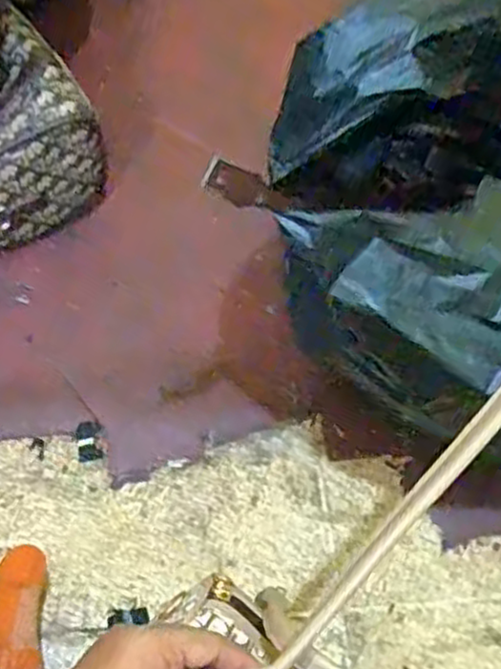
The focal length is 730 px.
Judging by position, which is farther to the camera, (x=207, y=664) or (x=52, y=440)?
(x=52, y=440)

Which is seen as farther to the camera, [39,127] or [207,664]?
[39,127]

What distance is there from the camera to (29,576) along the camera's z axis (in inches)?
18.86

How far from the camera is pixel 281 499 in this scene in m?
0.63

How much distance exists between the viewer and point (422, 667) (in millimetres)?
579

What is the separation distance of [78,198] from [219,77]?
0.42m

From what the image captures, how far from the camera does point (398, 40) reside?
0.42 metres

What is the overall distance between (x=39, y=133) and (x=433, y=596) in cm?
50.2

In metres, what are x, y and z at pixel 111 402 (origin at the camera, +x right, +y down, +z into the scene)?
(-0.124, 0.062, 0.640)

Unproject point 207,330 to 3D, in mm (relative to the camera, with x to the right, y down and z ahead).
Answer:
(-41, 2, 677)

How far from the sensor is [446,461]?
0.43m

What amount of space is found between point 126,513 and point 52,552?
7.1 centimetres

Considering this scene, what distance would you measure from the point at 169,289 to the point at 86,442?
163 mm

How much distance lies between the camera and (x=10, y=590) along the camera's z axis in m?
0.47

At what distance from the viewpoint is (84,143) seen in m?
0.66

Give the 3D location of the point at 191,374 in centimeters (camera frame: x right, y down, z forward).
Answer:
(-5.5, 4.0, 66.1)

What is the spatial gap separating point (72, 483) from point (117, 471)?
0.04 m

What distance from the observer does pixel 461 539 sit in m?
0.64

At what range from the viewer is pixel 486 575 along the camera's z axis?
0.63 m

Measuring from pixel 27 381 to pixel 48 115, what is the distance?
8.39 inches
